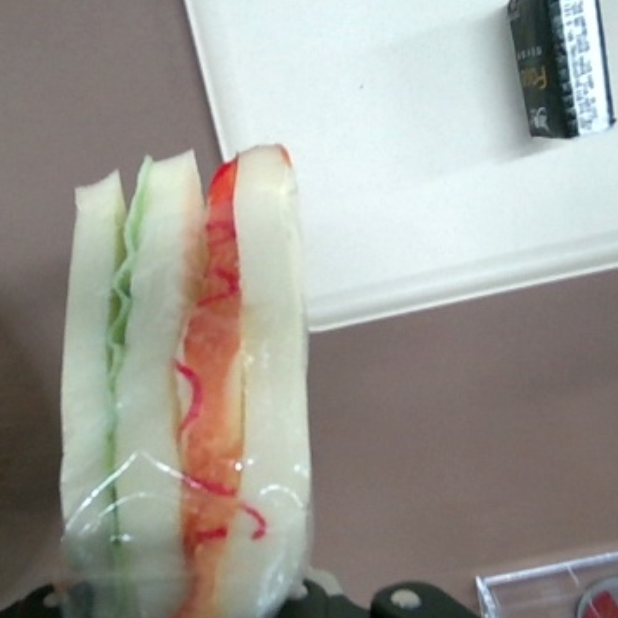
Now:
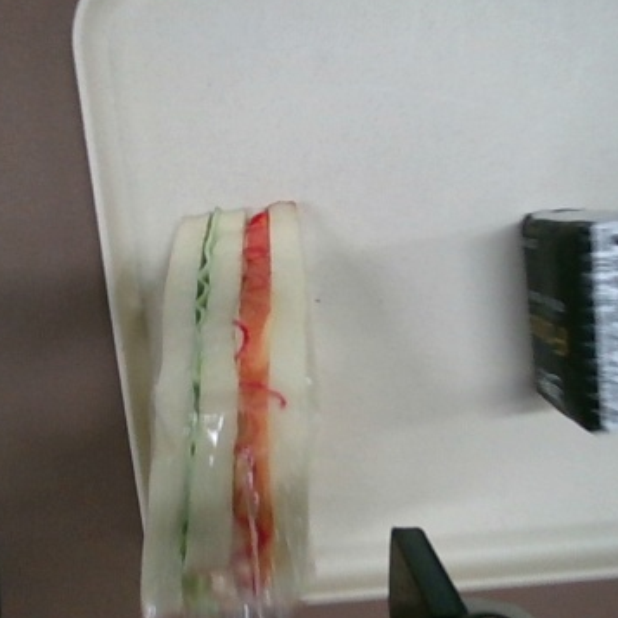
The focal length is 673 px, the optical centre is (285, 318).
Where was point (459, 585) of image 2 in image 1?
[483, 294]
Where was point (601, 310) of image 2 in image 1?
[568, 45]
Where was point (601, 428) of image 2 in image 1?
[577, 134]
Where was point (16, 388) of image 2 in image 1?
hidden
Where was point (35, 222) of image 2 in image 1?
[145, 53]
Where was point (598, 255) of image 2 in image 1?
[561, 3]
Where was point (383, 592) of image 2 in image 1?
[432, 307]
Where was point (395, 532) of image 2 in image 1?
on the gripper
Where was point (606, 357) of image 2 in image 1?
[575, 80]
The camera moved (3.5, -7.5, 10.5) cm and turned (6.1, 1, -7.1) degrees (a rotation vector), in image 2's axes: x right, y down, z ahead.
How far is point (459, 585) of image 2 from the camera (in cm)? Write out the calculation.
Match in image 1: (483, 294)
Lens distortion: small
Without the rotation = (483, 294) rotated by (-6.1, -1, 7.1) degrees = (468, 389)
Shift in y = 389 - 585 = -196 px
Pixels from centre = 389 - 318 = 71 px
Depth = (focal length * move down - pixels from centre * move ahead) / shift = (673 * (-7.5) - 71 * 10.5) / (-196) = (-5047.5 - 745.5) / (-196) = -5793 / (-196) = 29.6 cm
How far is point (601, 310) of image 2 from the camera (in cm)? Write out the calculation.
Match in image 1: (568, 45)
Lens distortion: small
Without the rotation = (568, 45) rotated by (-6.1, -1, 7.1) degrees = (571, 161)
Shift in y = 161 - 310 = -149 px
Pixels from centre = 161 - 318 = -157 px
Depth = (focal length * move down - pixels from centre * move ahead) / shift = (673 * (-7.5) - (-157) * 10.5) / (-149) = (-5047.5 - (-1648.5)) / (-149) = -3399 / (-149) = 22.8 cm
